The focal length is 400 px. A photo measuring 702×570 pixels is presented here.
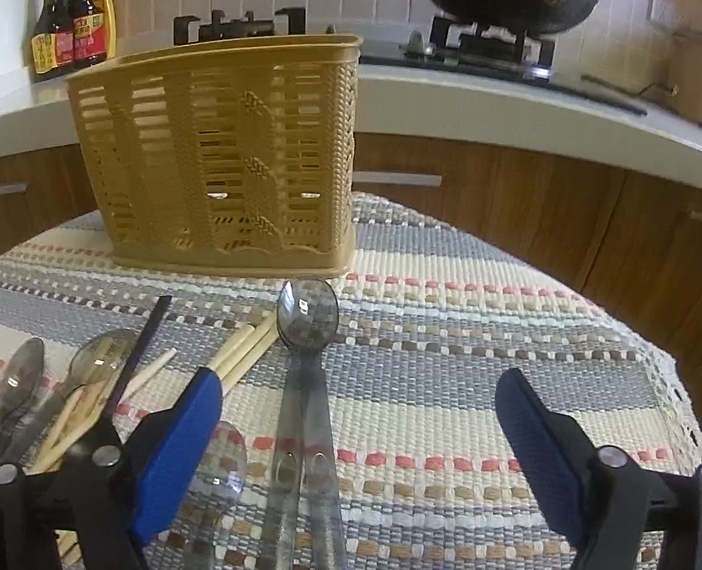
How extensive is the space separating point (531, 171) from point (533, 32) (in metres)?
0.301

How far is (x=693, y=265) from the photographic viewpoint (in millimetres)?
439

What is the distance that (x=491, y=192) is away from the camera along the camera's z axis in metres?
0.383

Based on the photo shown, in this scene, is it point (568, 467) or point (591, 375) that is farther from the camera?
point (591, 375)

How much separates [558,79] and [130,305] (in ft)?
1.964

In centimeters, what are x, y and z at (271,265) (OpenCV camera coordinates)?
(-5.2, -1.3, 25.7)

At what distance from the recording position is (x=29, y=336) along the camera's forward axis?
20.6 cm

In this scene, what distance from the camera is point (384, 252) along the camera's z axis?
11.24 inches

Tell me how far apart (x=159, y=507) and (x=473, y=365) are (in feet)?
0.581

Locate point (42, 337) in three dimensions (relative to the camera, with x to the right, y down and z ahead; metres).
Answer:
(-0.209, 0.037, 0.207)

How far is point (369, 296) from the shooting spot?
9.81 inches

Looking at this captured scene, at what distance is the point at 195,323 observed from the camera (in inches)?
8.93

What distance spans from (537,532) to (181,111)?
27.2 cm

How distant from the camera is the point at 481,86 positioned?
31.1 cm

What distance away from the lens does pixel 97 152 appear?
21.0 centimetres

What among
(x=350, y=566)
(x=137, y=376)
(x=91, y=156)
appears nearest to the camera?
(x=350, y=566)

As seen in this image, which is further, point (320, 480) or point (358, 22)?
point (358, 22)

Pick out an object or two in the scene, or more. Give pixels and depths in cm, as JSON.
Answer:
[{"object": "striped woven cloth", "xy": [461, 370], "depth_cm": 20.4}, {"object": "black chopstick", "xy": [134, 357], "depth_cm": 20.1}, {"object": "tan slotted utensil basket", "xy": [222, 157], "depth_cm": 20.8}, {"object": "kitchen counter", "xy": [493, 93], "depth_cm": 30.2}]
